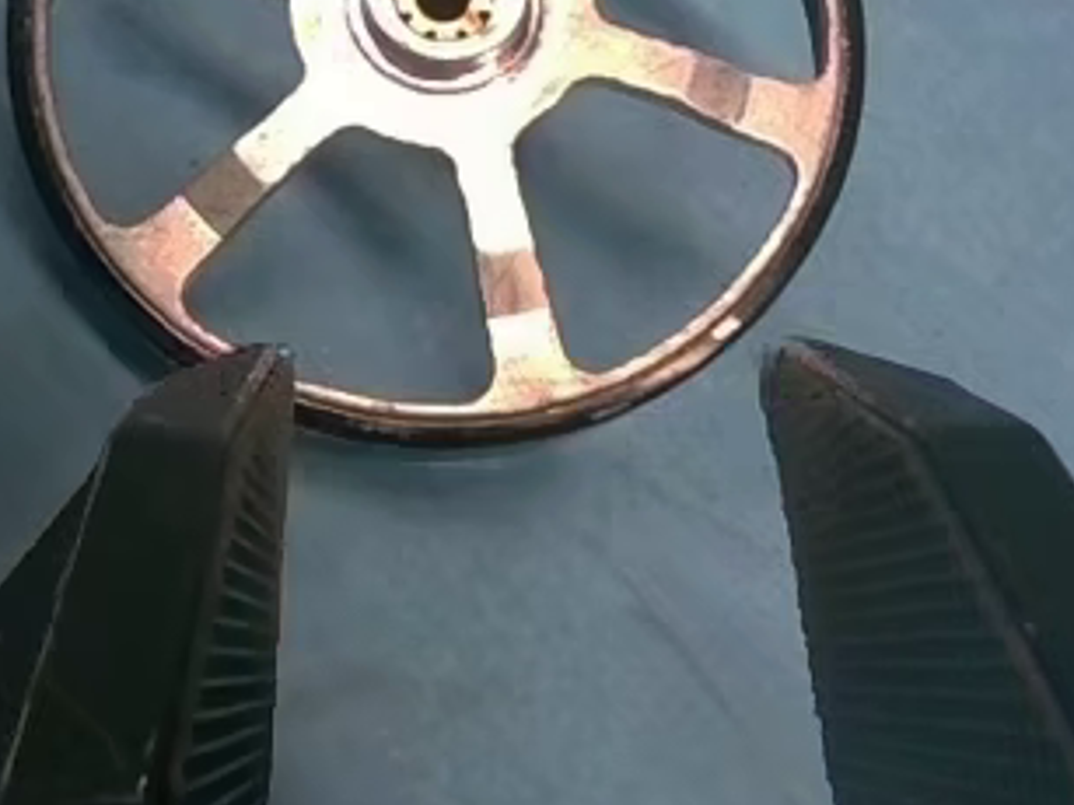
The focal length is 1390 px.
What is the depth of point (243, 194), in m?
0.142
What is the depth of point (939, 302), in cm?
18.4
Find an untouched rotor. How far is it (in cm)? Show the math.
Location: (446, 22)
Edges: (12, 43), (858, 43)
Size in the image = 858 − 12 = 846 px
Physical size ≈ 8.9 cm
Distance from the camera = focal length × physical size ÷ size in the image = 1390 × 8.9 ÷ 846 = 14.6 cm
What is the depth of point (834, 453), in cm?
8.9
